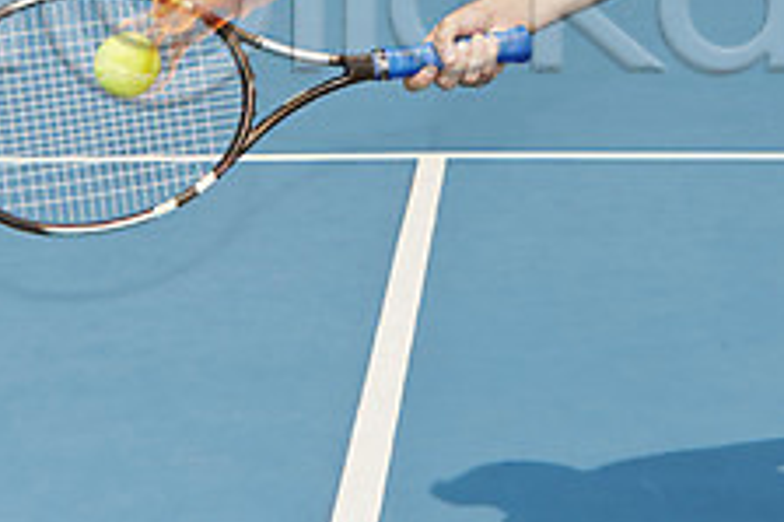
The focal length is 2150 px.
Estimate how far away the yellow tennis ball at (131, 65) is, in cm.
370.5
